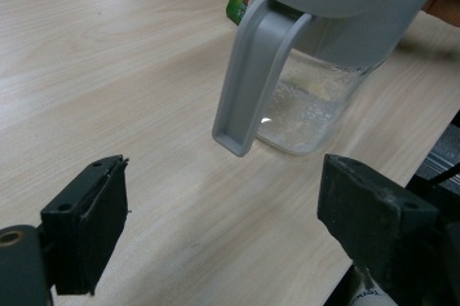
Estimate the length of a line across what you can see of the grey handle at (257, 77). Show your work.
Real size ≈ 2.2 cm
Edges: (228, 64), (274, 85)
Apparent size = √((274 − 228)² + (85 − 64)²) = 51 px
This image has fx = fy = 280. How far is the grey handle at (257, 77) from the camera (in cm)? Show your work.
Depth = focal length × real size ÷ apparent size = 280 × 2.2 ÷ 51 = 12.1 cm
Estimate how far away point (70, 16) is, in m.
0.256
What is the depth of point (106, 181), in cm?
8.0
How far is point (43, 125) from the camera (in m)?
0.174
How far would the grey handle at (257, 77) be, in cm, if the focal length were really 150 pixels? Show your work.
Depth = focal length × real size ÷ apparent size = 150 × 2.2 ÷ 51 = 6.5 cm
